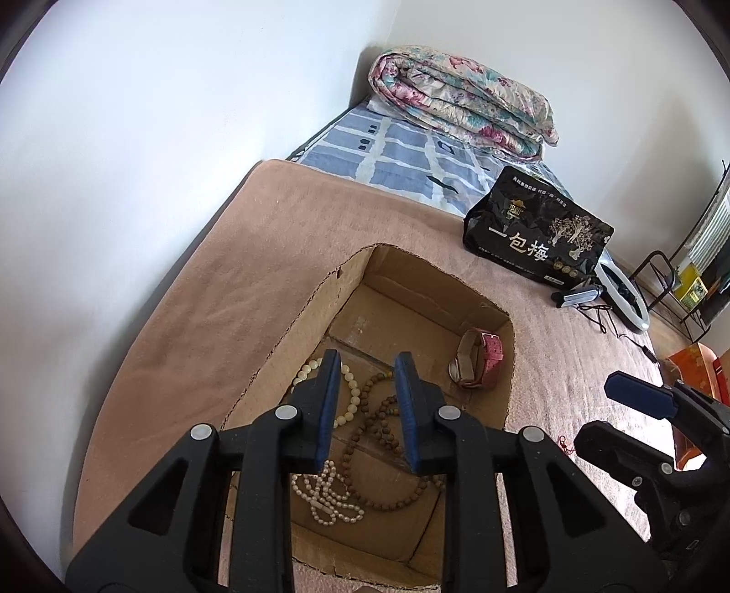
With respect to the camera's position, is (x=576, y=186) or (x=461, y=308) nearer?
(x=461, y=308)

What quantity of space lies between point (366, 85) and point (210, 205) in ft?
3.368

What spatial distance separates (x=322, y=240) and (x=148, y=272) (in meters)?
0.213

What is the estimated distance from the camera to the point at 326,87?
0.564 metres

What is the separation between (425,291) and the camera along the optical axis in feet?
0.950

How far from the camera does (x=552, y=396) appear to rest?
0.907 feet

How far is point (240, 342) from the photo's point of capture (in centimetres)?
23.5

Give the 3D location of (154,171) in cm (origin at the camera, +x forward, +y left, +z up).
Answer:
(19.1, 19.7, 10.8)

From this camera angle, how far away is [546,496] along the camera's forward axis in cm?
4.1

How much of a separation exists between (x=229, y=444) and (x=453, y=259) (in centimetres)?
37.8

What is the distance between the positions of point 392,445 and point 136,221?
0.985ft

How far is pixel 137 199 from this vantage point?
0.181 m

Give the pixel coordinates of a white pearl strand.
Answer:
[326,495]

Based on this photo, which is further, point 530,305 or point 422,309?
point 530,305

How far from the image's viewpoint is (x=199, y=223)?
30.2 centimetres

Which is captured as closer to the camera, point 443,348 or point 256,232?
point 443,348

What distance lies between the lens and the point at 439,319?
299mm

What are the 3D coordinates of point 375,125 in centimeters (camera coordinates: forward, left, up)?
(78.6, -3.1, 51.2)
